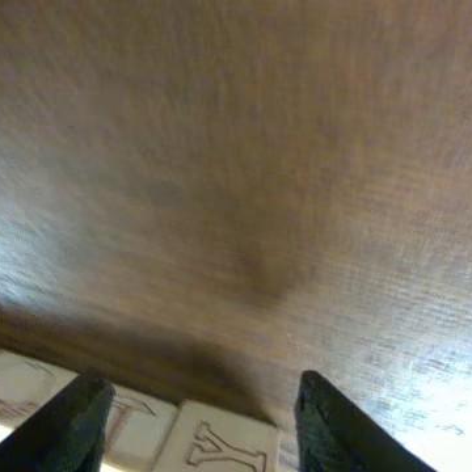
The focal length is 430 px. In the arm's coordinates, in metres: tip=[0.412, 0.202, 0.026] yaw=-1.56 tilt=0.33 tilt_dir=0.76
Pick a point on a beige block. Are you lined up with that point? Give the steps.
Beige block: at (219, 441)
Spot straight below the gripper: (222, 336)
Offset right in the picture ≈ 0.002 m
Offset up in the picture ≈ -0.026 m
Picture right, in the arm's axes = (cos(yaw), sin(yaw)) = (cos(-1.56), sin(-1.56)) = (0.011, -1.000)
Picture up, in the arm's axes = (-sin(yaw), cos(yaw)) = (1.000, 0.011)
Move = offset right × picture right + offset up × picture up = 0.002 × (0.011, -1.000) + (-0.026) × (1.000, 0.011) = (-0.026, -0.002) m
Goal = tip + move = (0.412, 0.202) + (-0.026, -0.002) = (0.386, 0.200) m
Distance to move = √((-0.026)² + (-0.002)²) = 0.026 m
Lined up (within 0.02 m)? 0.026 ≥ 0.02, so no
